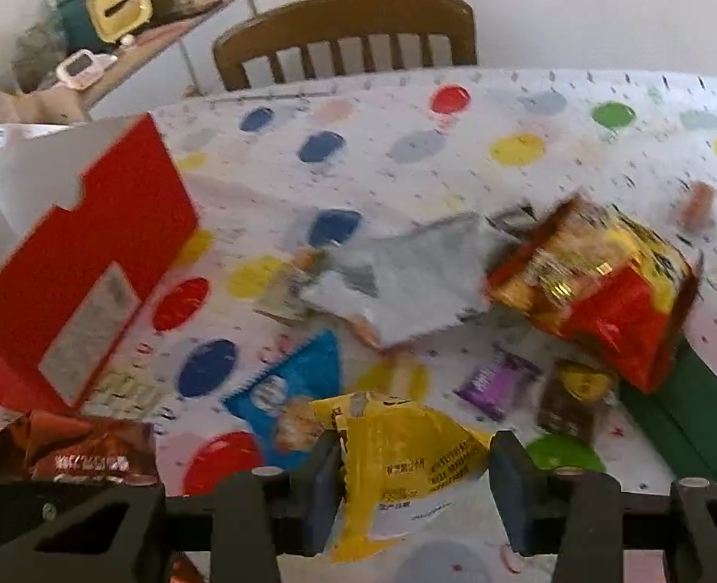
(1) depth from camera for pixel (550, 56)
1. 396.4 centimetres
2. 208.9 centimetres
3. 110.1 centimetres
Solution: 3
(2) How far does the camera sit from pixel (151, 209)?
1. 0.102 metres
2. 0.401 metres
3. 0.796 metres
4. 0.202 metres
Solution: 2
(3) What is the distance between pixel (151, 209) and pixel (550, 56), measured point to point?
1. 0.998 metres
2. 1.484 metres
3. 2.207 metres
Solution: 1
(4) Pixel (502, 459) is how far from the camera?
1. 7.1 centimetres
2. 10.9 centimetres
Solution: 2
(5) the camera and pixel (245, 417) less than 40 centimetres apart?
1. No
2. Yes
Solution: 2
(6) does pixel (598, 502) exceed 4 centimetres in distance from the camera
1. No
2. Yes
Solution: 2
